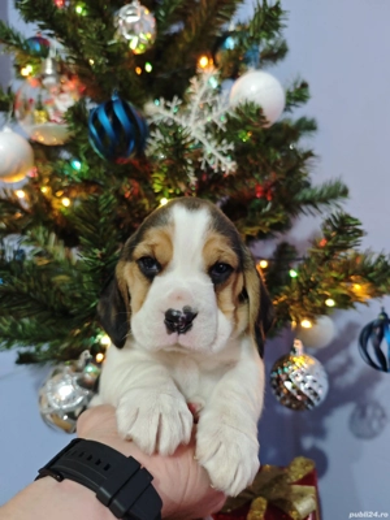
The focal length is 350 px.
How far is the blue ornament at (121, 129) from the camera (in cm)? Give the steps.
Opposite edges: (114, 91), (114, 160)
Real size ~ 8.7 cm
Apparent size = 160 - 91 = 69 px
Depth = focal length * real size / apparent size = 350 * 8.7 / 69 = 44.1 cm
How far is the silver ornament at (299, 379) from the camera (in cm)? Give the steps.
Opposite edges: (279, 358), (320, 403)
Real size ~ 7.6 cm
Apparent size = sqrt((320 - 279)**2 + (403 - 358)**2) = 61 px
Depth = focal length * real size / apparent size = 350 * 7.6 / 61 = 43.6 cm
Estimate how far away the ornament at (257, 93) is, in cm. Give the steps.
Opposite edges: (235, 81), (283, 111)
Real size ~ 7.3 cm
Apparent size = sqrt((283 - 235)**2 + (111 - 81)**2) = 57 px
Depth = focal length * real size / apparent size = 350 * 7.3 / 57 = 44.8 cm
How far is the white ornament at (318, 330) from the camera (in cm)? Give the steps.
Opposite edges: (297, 338), (334, 323)
Real size ~ 7.2 cm
Apparent size = sqrt((334 - 297)**2 + (338 - 323)**2) = 40 px
Depth = focal length * real size / apparent size = 350 * 7.2 / 40 = 63.0 cm
